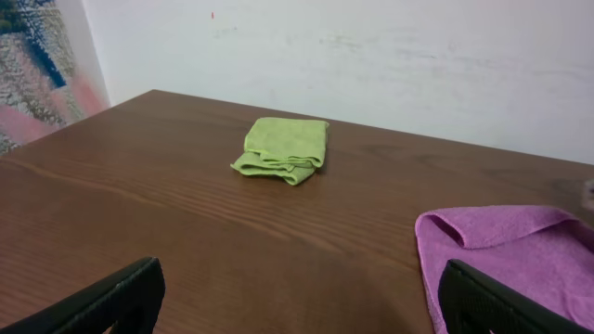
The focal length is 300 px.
Which horizontal direction does the green cloth near 285,142 take toward the purple cloth near 526,244 in this image, right or left?

right

As the frame is displayed, does the purple cloth near 526,244 sit down or up from the green cloth near 285,142?

down

